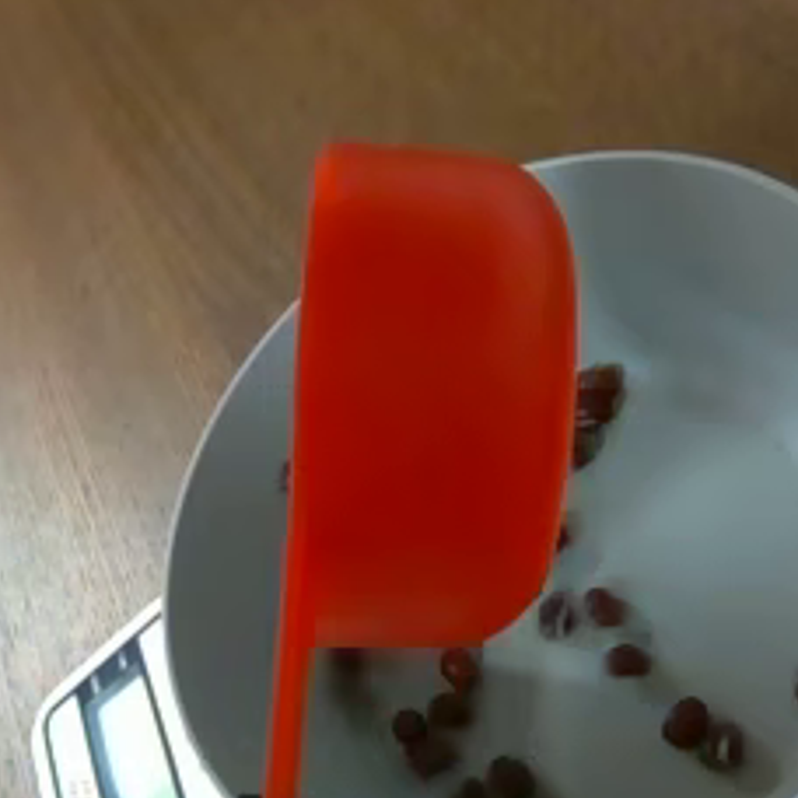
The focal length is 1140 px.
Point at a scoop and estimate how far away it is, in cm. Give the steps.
Position in the image: (435, 288)
Edges: (290, 482), (562, 503)
Size in pixels = sqrt((562 - 290)^2 + (503 - 482)^2) = 273 px
Actual size: about 2.6 cm
Depth = focal length * actual size / size in pixels = 1140 * 2.6 / 273 = 10.9 cm
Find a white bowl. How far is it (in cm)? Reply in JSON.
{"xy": [747, 306], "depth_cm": 18.4}
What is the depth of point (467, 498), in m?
0.10
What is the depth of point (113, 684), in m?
0.28
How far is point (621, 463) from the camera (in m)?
0.21
